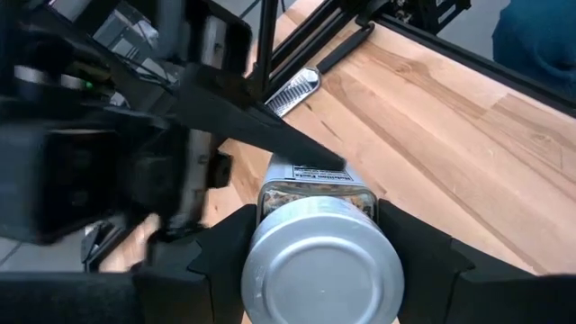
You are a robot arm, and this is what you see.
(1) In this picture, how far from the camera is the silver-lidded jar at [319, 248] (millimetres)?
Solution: 72 millimetres
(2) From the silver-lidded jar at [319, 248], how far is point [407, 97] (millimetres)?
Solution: 381 millimetres
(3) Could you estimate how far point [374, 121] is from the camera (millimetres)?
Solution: 413 millimetres
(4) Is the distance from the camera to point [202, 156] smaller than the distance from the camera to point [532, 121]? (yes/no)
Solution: yes
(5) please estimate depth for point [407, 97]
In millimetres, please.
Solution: 401 millimetres
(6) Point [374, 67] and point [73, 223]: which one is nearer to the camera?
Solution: point [73, 223]
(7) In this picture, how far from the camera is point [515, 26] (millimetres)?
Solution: 490 millimetres
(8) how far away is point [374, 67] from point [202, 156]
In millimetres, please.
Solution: 371 millimetres
